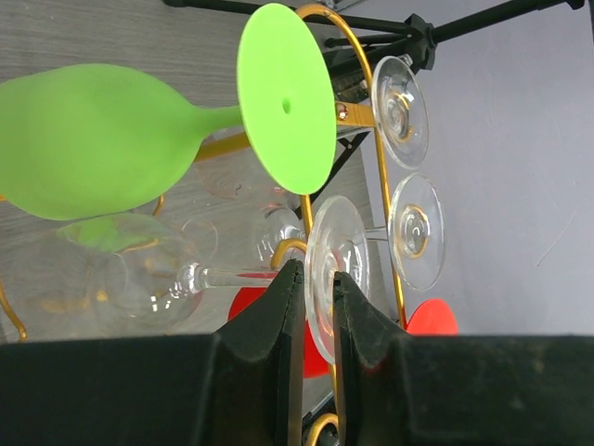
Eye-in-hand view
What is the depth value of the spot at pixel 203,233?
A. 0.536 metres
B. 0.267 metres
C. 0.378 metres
A
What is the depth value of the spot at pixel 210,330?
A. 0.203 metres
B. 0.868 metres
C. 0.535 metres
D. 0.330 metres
C
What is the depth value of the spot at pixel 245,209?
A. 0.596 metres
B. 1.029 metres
A
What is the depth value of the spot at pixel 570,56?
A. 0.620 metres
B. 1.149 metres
A
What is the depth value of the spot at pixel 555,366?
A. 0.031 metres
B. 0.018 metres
A
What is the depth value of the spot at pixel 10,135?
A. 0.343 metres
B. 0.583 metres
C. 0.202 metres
C
